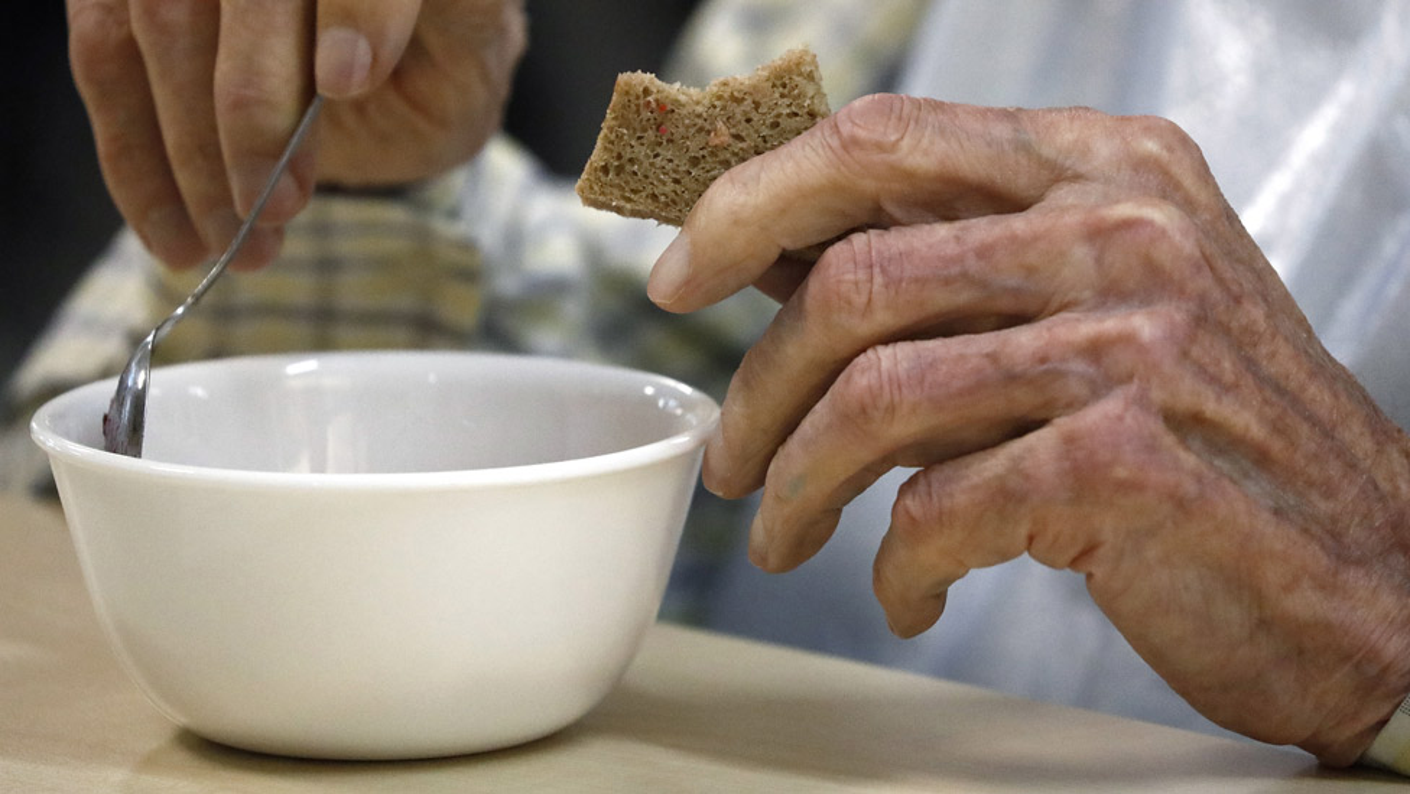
the piece of bread at pixel [694, 133] z distance from camera = 16.3 inches
d(the white ceramic bowl at pixel [379, 543], the piece of bread at pixel [694, 133]) = 4.2 inches
which farther the white ceramic bowl at pixel [379, 543] or the metal spoon at pixel [140, 360] = the metal spoon
range to the bowl rim at pixel [382, 478] = 14.5 inches
longer object the piece of bread at pixel [694, 133] vs the bowl rim at pixel [382, 478] = the bowl rim
d(the bowl rim at pixel [382, 478], the metal spoon at pixel [140, 360]) = 3.7 inches
